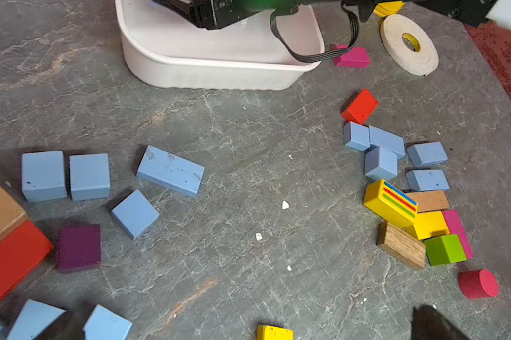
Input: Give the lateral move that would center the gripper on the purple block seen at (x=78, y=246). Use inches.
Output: About 5.1 in to the left.
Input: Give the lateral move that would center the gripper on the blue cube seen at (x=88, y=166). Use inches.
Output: About 5.4 in to the left.
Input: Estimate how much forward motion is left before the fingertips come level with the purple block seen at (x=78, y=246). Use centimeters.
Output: 13.2 cm ahead.
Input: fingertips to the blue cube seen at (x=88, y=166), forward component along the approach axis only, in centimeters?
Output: Close to 18.1 cm.
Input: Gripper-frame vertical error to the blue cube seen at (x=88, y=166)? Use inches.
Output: It's 2.5 in down.
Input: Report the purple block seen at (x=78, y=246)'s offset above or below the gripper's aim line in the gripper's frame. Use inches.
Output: It's 3.9 in down in the gripper's frame.
